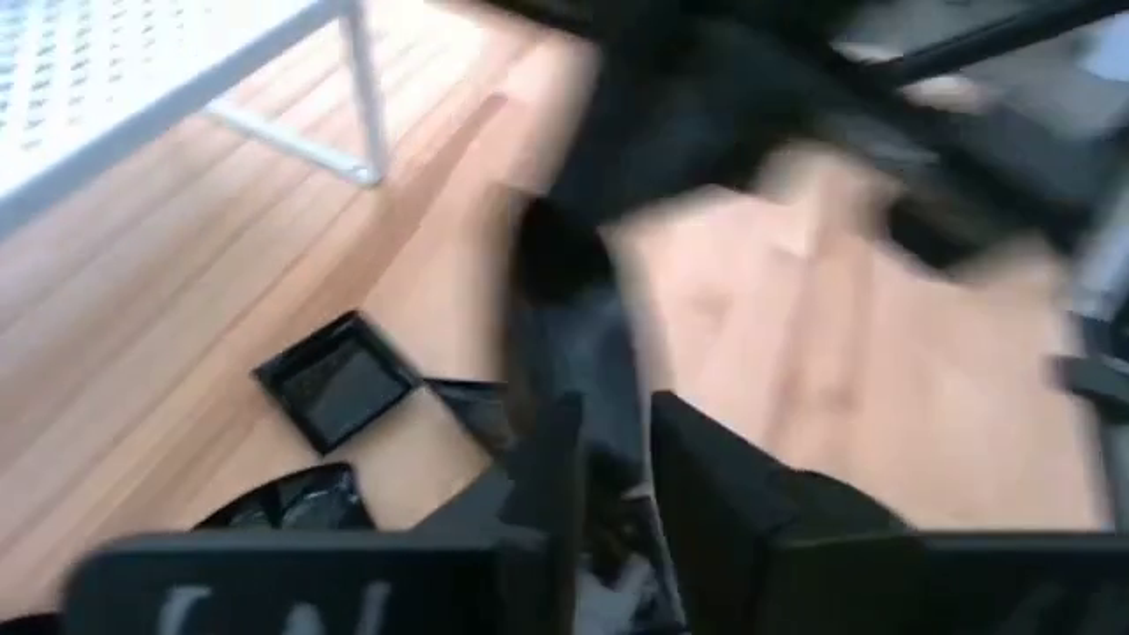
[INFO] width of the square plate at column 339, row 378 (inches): 2.4
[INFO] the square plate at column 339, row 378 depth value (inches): 11.8
